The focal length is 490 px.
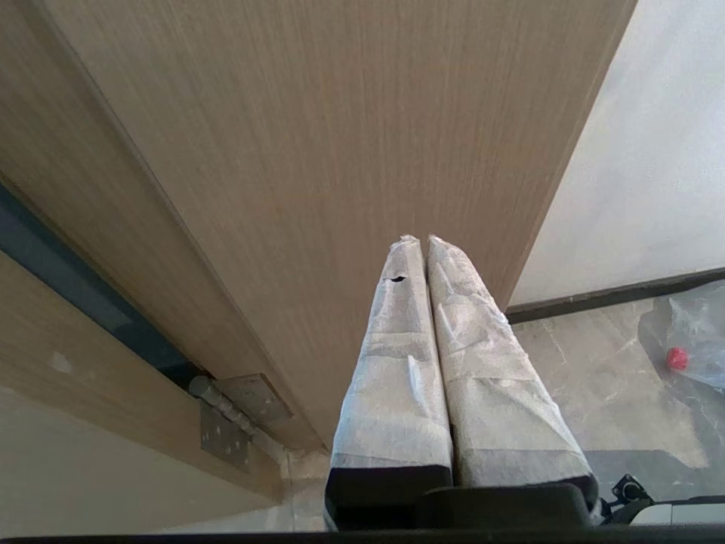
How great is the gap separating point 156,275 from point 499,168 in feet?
0.651

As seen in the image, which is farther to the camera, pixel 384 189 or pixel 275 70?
pixel 384 189

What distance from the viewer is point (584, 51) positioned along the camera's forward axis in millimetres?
178

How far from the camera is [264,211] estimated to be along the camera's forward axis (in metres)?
0.232

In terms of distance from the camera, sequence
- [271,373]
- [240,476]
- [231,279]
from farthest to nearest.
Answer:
[240,476], [271,373], [231,279]

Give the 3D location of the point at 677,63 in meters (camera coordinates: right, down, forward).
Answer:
(0.261, -0.173, 0.399)

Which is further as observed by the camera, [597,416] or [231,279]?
[597,416]

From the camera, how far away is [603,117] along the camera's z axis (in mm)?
438

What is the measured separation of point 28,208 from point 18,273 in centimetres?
3.1

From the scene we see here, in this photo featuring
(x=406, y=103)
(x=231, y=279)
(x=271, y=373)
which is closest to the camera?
(x=406, y=103)

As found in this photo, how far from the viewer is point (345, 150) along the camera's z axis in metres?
0.206

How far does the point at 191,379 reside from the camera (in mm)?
422

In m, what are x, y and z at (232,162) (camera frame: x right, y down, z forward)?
(-0.053, -0.045, 0.204)

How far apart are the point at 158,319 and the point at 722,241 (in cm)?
77.1

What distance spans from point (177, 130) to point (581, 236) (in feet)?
1.832

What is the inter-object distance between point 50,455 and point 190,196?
18.0 centimetres

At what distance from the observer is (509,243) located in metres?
0.286

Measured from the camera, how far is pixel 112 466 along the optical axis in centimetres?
32.8

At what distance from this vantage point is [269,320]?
1.070 feet

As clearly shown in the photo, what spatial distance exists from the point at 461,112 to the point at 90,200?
0.557 ft

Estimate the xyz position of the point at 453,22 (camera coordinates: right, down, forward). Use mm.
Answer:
(30, -83, 163)

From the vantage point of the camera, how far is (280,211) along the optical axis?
23.3 centimetres

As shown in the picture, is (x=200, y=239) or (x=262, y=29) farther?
(x=200, y=239)
